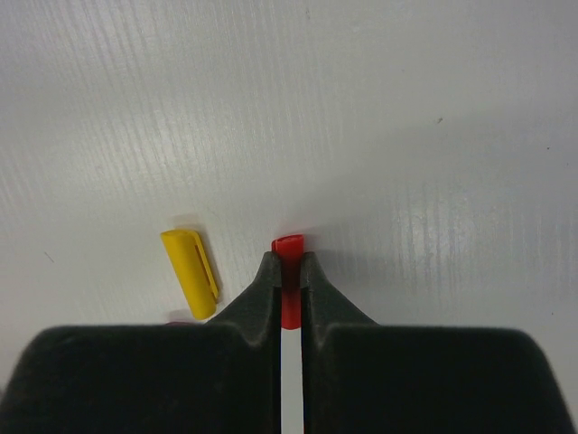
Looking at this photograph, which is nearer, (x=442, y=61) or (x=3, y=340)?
(x=442, y=61)

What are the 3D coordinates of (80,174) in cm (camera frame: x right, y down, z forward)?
(-9.2, -2.0, 15.1)

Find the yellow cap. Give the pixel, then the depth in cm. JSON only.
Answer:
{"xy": [191, 271], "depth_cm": 15.1}

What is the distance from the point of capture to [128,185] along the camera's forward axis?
0.492 ft

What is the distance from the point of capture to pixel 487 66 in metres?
0.12

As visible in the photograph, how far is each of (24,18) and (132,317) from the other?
13.1cm

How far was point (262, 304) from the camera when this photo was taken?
9.0 centimetres

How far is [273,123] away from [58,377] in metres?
0.12

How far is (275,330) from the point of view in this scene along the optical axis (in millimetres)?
71

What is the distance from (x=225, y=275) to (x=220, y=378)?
12.6cm

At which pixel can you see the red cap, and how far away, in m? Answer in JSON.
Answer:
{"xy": [289, 246], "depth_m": 0.140}

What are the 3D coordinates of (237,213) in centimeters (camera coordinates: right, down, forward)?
(-2.4, -0.3, 14.8)

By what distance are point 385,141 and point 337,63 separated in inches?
1.30

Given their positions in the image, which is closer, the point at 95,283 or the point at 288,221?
the point at 288,221

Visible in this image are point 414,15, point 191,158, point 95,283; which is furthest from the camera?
point 95,283

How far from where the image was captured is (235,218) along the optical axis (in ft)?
0.49

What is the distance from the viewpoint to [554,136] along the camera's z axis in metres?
0.13

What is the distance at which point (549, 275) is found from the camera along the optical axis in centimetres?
14.2

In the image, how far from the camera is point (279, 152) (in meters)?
0.14
